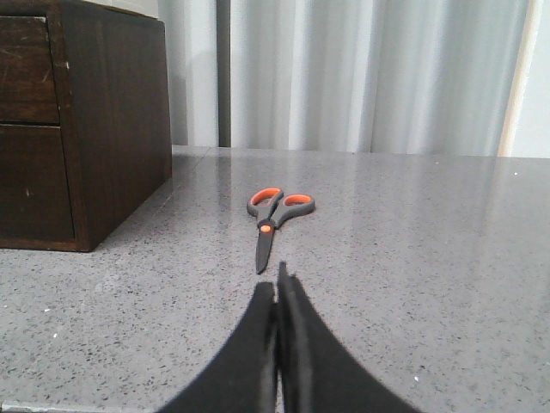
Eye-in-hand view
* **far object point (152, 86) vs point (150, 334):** point (152, 86)
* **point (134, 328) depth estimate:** 285 mm
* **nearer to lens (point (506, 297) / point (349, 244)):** point (506, 297)
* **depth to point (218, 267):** 366 mm
